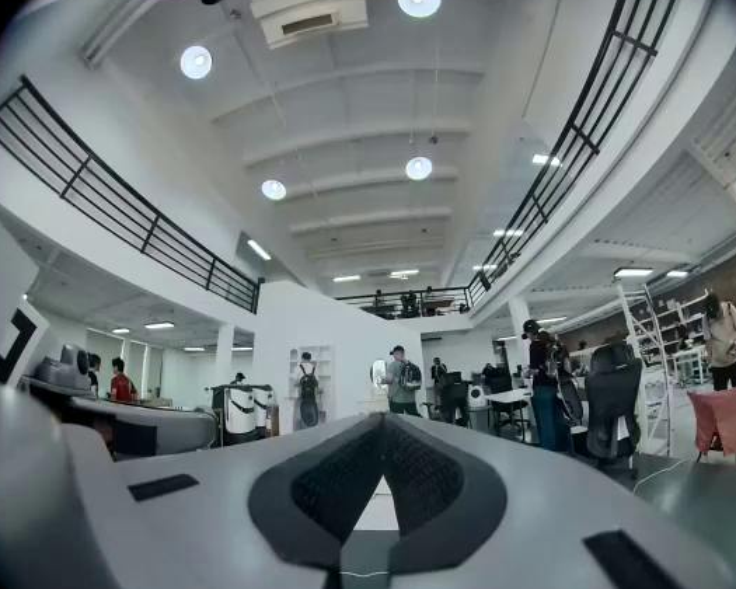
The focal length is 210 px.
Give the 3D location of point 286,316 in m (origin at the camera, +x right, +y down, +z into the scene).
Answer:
(-1.921, 0.492, 4.873)

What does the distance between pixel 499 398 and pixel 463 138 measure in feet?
18.023

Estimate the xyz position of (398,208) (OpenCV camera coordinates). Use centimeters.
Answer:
(90.7, -264.5, 626.0)

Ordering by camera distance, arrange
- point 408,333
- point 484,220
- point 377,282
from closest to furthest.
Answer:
point 408,333, point 484,220, point 377,282

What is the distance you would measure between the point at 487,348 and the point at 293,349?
215.59 inches

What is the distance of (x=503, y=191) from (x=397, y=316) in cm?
481.8

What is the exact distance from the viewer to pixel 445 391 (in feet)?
8.561

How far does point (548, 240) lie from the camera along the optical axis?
2221 mm

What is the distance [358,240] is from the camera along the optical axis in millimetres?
7503

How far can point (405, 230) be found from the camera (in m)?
7.104

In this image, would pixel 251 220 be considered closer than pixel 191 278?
No

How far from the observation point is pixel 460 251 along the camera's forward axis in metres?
6.263

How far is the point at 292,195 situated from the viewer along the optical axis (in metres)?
5.546

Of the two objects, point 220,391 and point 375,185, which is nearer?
point 220,391

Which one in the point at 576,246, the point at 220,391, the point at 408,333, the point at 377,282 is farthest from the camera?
the point at 377,282

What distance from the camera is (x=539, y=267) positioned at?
255.2cm

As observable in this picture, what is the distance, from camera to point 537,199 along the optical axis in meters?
2.550

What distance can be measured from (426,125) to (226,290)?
5726mm

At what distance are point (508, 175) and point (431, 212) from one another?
2.462 m

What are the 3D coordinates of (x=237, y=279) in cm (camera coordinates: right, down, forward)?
(-341.2, -42.6, 518.9)

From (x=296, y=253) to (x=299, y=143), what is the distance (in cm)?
387.1

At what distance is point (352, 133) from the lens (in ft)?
13.353

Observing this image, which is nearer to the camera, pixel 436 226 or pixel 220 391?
pixel 220 391
